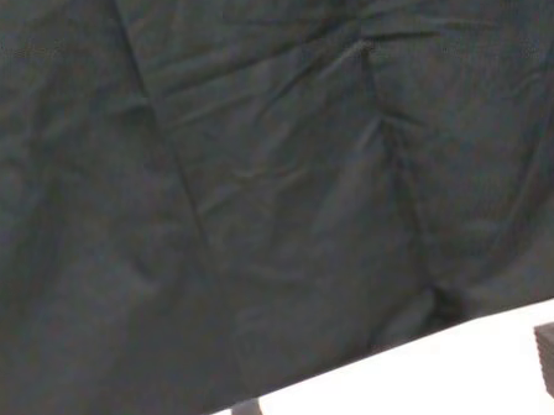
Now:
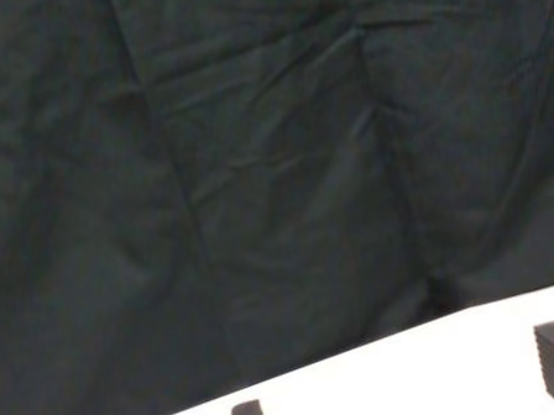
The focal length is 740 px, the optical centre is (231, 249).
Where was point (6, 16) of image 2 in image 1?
[14, 29]
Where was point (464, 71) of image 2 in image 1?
[471, 82]
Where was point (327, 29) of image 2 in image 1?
[334, 40]
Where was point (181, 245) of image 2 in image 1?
[188, 256]
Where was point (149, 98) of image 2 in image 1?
[156, 109]
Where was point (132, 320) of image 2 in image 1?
[139, 332]
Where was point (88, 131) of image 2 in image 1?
[95, 143]
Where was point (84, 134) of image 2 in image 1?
[92, 145]
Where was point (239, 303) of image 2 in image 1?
[246, 314]
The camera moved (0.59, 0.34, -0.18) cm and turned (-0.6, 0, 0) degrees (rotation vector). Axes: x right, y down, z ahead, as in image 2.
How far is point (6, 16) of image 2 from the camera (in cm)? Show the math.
Same point in image 1: (14, 29)
Lens distortion: small
Corrected for the turn = (14, 29) rotated by (0.6, 0, 0) degrees = (13, 21)
Shift in x = 13 − 6 = 7 px, too small to triangulate
Depth ≈ 52.3 cm
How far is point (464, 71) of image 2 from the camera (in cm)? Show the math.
Same point in image 1: (471, 82)
Lens distortion: small
Corrected for the turn = (471, 82) rotated by (0.6, 0, 0) degrees = (472, 74)
Shift in x = 472 − 464 = 8 px, too small to triangulate
Depth ≈ 57.9 cm
